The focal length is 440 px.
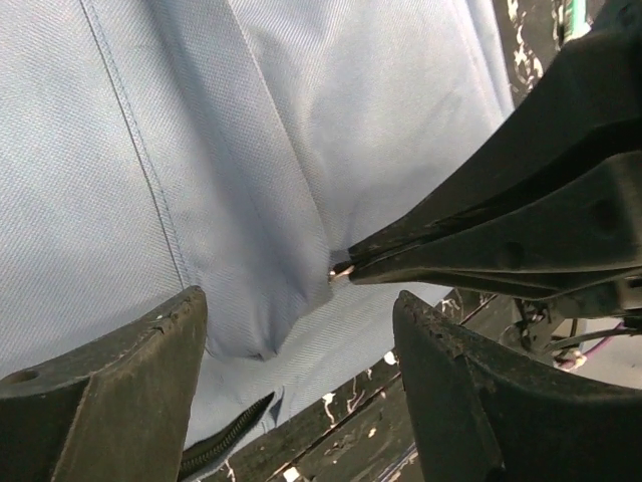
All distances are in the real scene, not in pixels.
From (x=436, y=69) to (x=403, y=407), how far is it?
0.256m

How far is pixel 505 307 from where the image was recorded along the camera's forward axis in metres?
0.442

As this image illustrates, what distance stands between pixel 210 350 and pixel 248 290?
2.9 centimetres

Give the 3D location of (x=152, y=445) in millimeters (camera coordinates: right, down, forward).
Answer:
(-38, 46, 94)

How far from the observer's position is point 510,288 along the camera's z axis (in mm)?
170

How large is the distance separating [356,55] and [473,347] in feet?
0.559

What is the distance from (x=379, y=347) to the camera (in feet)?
0.820

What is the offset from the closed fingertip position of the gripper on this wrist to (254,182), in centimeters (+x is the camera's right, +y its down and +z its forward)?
(-1.8, -4.2, 2.1)

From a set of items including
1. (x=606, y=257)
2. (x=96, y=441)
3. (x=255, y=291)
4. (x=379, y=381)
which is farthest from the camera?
(x=379, y=381)

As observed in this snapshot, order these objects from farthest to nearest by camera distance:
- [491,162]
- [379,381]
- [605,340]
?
[605,340], [379,381], [491,162]

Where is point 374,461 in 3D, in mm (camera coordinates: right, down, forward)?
(42, 172, 336)

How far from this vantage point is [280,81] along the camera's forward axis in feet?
0.623

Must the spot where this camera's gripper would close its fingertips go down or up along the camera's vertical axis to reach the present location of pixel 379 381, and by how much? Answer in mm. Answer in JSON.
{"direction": "down", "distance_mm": 89}

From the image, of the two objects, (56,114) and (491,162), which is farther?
(56,114)

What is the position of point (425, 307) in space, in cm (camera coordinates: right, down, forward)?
(3.0, 1.9, 12.4)

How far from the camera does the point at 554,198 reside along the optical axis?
0.106 meters

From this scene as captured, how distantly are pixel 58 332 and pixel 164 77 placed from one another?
102 mm

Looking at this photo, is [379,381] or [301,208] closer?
[301,208]

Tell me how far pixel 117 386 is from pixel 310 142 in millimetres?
149

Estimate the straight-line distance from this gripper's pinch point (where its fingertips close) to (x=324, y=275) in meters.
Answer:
0.031

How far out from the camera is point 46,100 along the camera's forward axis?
14.7 cm

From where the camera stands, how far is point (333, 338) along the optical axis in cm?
22.3

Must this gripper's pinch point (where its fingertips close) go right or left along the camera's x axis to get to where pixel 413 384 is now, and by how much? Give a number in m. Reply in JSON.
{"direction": "right", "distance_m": 0.033}

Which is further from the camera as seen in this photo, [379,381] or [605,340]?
[605,340]

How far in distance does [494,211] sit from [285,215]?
0.252 feet

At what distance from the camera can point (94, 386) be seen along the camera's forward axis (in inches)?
2.69

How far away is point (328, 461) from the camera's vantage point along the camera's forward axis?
0.309m
